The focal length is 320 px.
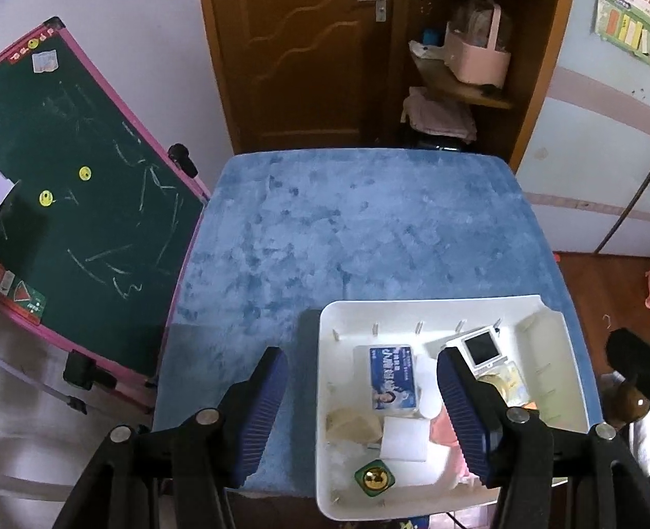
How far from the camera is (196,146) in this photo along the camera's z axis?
1233mm

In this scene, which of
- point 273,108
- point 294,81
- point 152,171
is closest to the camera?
point 152,171

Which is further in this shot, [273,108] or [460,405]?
[273,108]

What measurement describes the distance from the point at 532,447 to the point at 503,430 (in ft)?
0.04

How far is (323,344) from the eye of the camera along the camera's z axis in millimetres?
332

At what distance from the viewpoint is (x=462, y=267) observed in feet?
1.51

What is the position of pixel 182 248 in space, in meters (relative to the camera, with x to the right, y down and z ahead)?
(-0.331, -0.039, 0.677)

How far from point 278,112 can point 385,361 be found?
4.744 ft

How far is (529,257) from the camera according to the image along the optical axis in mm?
460

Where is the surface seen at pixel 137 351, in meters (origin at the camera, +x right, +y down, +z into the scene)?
(-0.359, 0.160, 0.507)

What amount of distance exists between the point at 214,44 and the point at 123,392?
1.40 m

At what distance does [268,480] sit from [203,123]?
1.38m

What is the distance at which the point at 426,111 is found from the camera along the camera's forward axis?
110.0 centimetres

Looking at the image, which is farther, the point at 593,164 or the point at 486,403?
the point at 593,164

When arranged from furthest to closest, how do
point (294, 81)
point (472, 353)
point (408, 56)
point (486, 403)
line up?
point (294, 81)
point (408, 56)
point (472, 353)
point (486, 403)

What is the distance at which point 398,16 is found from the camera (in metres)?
0.98

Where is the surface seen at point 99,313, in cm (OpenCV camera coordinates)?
(-40.0, 8.0, 44.6)

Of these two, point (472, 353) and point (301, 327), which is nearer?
point (472, 353)

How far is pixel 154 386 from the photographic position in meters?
0.51

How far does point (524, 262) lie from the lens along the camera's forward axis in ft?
1.49

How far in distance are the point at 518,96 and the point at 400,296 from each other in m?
0.79

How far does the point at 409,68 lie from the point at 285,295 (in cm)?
124.6

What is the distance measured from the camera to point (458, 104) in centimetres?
112.0
